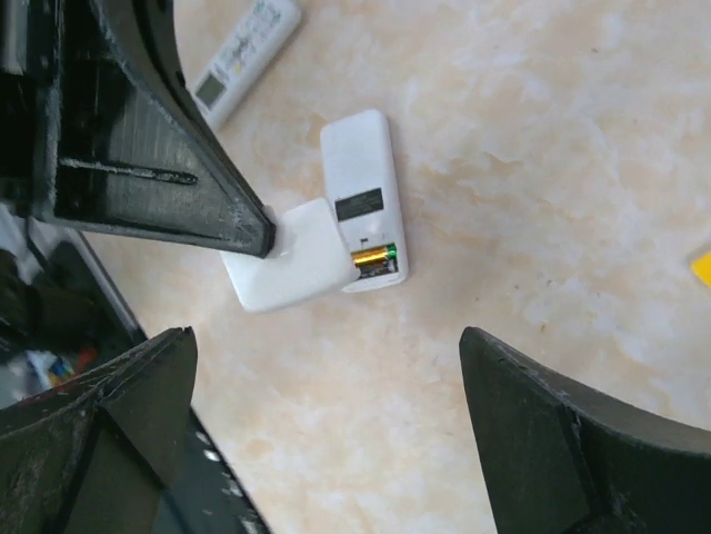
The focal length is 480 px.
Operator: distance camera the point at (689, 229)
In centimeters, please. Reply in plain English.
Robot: The camera is separated from the point at (689, 229) by 27.8 cm.
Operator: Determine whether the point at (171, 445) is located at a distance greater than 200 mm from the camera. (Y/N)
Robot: N.
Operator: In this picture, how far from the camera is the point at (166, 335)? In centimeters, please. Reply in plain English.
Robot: The point at (166, 335) is at a depth of 12.9 cm.
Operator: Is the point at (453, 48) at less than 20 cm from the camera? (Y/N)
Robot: N.
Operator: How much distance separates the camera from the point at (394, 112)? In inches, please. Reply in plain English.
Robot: The point at (394, 112) appears at a camera distance of 14.6 in.
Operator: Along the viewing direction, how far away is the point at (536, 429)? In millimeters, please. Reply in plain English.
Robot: In this image, the depth of the point at (536, 429) is roughly 94 mm.
